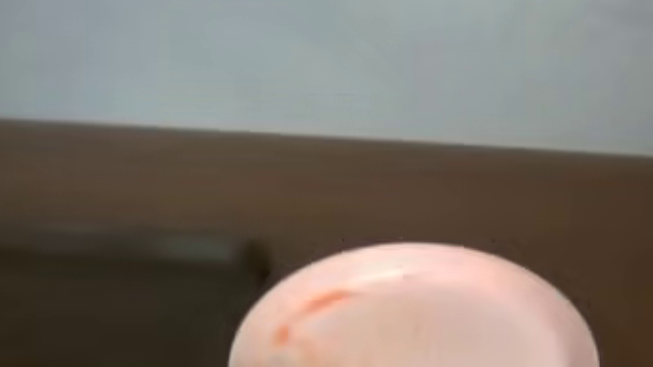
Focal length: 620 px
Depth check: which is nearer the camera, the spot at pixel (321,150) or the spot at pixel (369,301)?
the spot at pixel (369,301)

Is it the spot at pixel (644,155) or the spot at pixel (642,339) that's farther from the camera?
the spot at pixel (644,155)

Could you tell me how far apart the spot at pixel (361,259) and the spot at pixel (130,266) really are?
about 16.3cm

